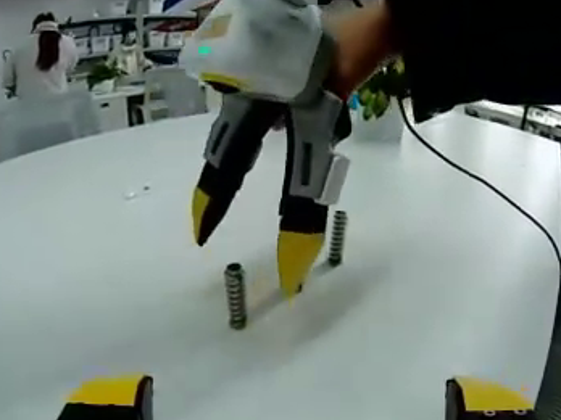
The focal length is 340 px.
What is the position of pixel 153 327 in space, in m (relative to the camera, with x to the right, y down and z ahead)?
(-0.109, 0.098, 0.264)

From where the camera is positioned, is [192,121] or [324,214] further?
[192,121]

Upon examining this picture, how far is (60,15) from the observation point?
3657mm

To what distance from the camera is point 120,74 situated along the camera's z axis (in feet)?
10.195

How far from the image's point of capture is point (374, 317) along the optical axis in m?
0.281

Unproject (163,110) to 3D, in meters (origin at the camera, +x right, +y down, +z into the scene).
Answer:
(-1.040, -0.884, 2.810)

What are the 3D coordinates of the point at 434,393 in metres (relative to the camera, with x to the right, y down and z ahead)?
(0.109, 0.132, 0.202)

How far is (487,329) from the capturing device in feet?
0.843

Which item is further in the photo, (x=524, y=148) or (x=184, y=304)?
(x=524, y=148)

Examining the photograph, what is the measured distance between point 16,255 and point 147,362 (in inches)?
11.09

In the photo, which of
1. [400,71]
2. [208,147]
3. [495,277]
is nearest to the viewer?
[208,147]

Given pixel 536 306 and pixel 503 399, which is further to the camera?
pixel 536 306

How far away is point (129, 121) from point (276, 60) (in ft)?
10.248

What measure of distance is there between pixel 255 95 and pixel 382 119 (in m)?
0.740

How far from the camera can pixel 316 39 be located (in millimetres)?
173

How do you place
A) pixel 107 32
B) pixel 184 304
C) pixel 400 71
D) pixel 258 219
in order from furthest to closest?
pixel 107 32, pixel 400 71, pixel 258 219, pixel 184 304

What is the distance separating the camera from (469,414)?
0.073 meters

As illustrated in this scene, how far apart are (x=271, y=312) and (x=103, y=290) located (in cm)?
17.2

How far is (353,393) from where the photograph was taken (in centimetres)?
20.9

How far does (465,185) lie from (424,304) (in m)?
0.413

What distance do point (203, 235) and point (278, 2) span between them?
0.628ft

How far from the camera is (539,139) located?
1369mm

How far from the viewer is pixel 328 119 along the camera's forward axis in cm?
20.4
